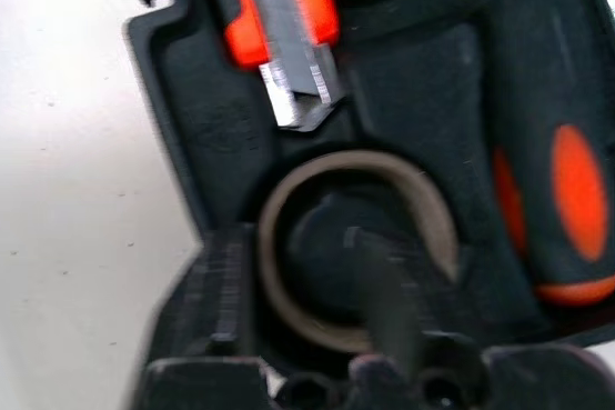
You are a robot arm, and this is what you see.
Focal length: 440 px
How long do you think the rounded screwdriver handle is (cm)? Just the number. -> 7.5
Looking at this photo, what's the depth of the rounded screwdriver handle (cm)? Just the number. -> 10.4
